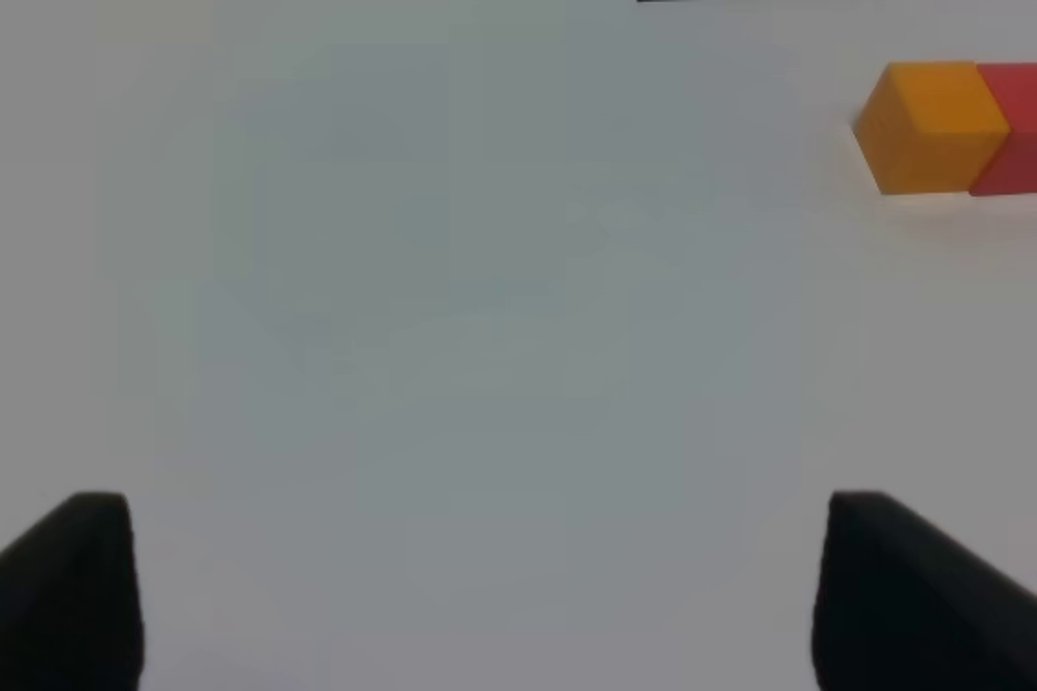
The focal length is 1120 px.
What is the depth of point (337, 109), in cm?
40.4
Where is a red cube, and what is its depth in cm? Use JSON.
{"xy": [1019, 127], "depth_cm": 36.8}
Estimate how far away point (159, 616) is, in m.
0.28
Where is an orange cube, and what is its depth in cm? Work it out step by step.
Pixel: (931, 127)
Endpoints: (855, 128), (1008, 128)
Size in the image = 1008 − 855 = 153 px
Actual size ≈ 5.1 cm
Distance = focal length × actual size ÷ size in the image = 1120 × 5.1 ÷ 153 = 37.3 cm
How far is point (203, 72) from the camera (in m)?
0.41
